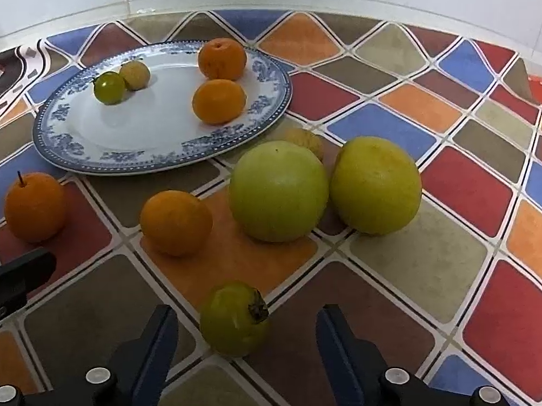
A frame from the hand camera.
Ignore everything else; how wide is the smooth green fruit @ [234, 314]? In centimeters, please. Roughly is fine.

3 cm.

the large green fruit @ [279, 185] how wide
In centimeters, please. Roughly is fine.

5 cm.

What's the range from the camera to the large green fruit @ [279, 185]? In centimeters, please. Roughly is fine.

15 cm.

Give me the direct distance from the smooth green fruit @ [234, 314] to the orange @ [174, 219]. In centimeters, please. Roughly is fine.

5 cm.

